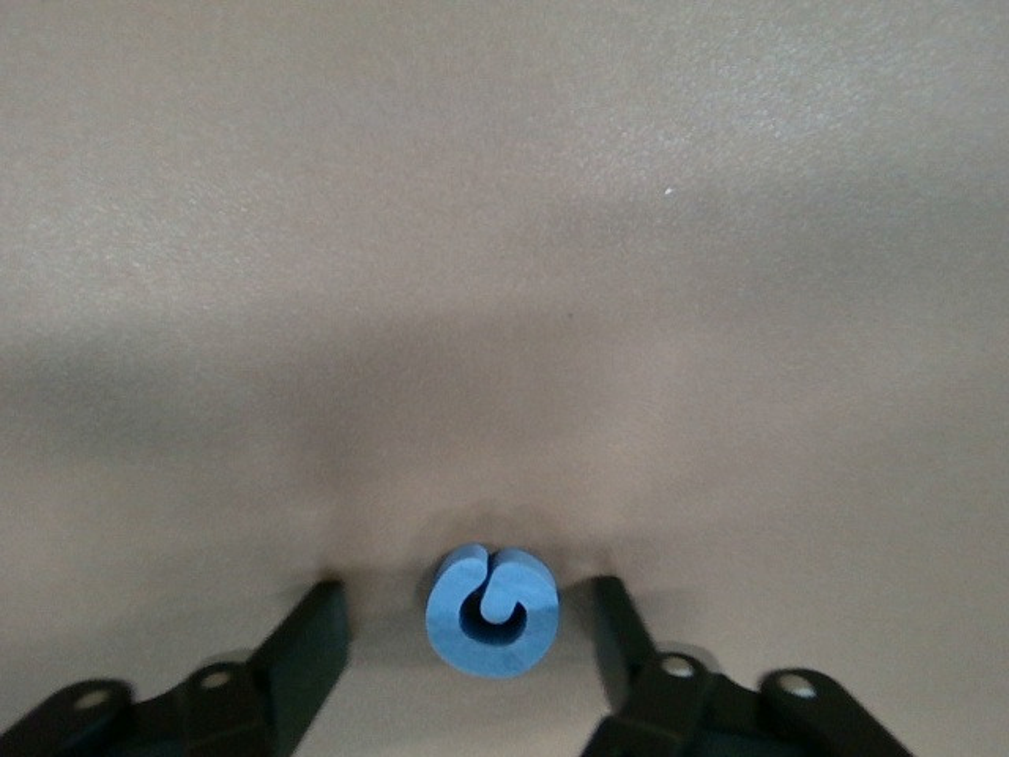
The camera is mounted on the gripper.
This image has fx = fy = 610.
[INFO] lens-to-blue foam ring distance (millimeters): 145
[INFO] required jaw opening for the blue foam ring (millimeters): 31
